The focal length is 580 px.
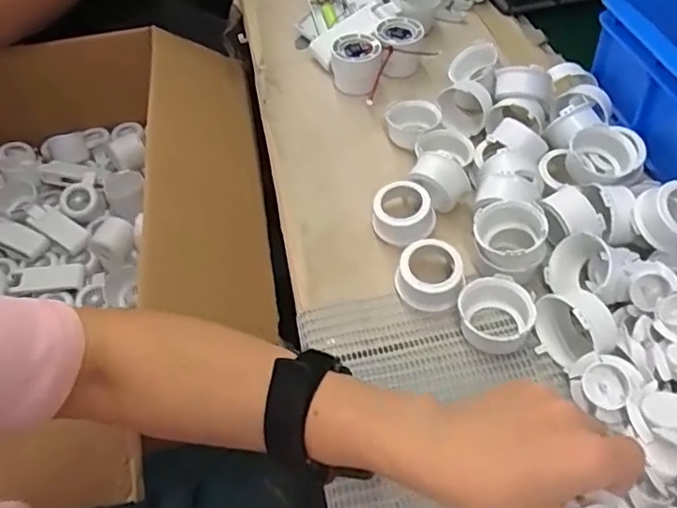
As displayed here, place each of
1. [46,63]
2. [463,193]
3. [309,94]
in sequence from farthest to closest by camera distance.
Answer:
[46,63]
[309,94]
[463,193]

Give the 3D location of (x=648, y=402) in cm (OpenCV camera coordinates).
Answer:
(18.6, 8.6, 36.3)

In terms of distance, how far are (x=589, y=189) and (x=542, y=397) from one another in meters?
0.211

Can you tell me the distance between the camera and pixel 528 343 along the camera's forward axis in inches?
17.01

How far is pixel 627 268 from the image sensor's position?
42.0 centimetres

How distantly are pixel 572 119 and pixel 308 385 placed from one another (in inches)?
14.39

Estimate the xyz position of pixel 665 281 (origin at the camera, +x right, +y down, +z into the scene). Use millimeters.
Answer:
(231, 17, 417)

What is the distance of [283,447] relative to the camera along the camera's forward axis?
0.320 m

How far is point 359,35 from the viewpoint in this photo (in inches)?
23.82

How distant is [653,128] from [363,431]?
38.9 centimetres

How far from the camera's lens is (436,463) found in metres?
0.307

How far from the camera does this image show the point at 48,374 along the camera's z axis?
11.61 inches

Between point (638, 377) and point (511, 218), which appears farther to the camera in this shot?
point (511, 218)

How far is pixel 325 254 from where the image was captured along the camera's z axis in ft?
1.659

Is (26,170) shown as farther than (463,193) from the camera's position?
Yes

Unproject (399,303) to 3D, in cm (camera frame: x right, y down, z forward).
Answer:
(4.7, 3.7, 46.0)

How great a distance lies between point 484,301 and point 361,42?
318 mm

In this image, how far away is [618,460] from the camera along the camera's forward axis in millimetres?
317

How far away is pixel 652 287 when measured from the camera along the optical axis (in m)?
0.423

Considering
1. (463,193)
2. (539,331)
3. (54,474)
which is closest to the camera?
(539,331)

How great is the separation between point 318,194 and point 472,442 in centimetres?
31.4

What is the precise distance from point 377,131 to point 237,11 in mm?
395

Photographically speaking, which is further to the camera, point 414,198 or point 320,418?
point 414,198
